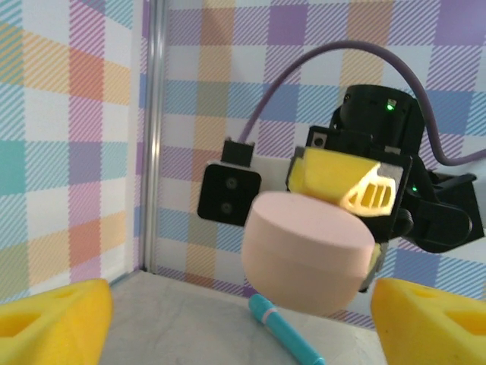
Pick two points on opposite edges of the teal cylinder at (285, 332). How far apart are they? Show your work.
Actual size: about 3.6 cm
Endpoints: (278, 340), (292, 326)
Apparent size = sqrt((292 - 278)^2 + (340 - 326)^2) = 20 px
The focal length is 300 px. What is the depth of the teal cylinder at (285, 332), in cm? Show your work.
Depth = focal length * actual size / apparent size = 300 * 3.6 / 20 = 54.0 cm
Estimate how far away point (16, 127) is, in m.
0.480
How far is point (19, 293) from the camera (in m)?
0.518
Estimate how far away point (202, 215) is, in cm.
21.0
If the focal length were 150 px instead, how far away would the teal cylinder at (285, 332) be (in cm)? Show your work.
Depth = focal length * actual size / apparent size = 150 * 3.6 / 20 = 27.0 cm
